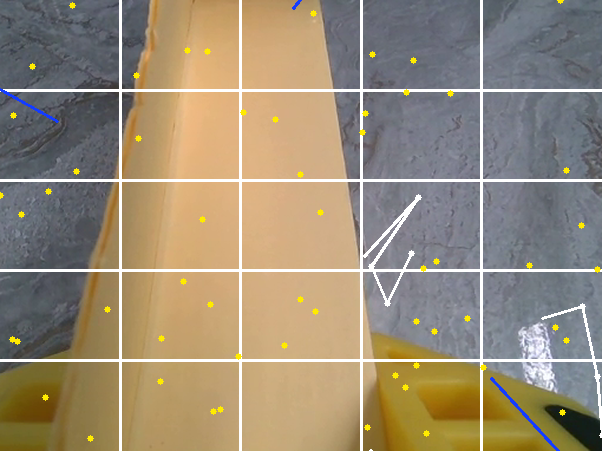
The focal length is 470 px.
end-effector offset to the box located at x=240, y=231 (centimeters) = left 0.2, up 2.8 and forward 0.3
